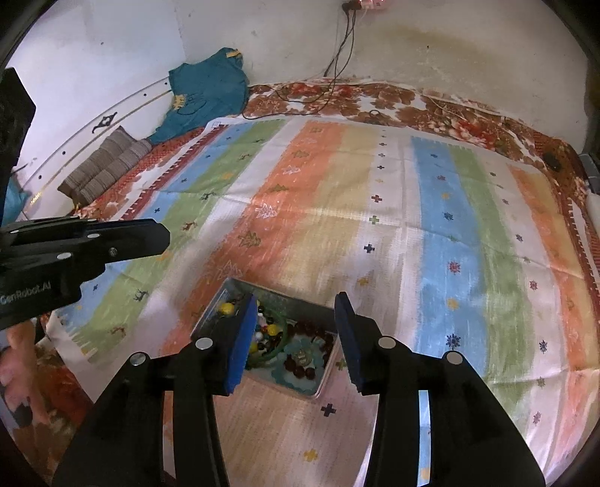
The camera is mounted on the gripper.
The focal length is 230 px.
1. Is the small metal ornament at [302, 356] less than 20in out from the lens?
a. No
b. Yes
b.
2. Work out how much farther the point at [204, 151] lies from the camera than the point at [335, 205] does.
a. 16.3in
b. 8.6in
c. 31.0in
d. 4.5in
b.
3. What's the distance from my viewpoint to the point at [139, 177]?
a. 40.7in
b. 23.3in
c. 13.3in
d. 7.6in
b.
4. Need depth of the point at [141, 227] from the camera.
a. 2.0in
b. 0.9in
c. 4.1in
c.
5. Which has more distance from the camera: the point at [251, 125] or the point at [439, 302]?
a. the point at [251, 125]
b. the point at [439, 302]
a.
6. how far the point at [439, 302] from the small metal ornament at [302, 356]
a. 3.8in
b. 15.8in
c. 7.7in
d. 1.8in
c.
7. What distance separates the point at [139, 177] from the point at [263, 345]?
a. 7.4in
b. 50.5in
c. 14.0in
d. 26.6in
d.
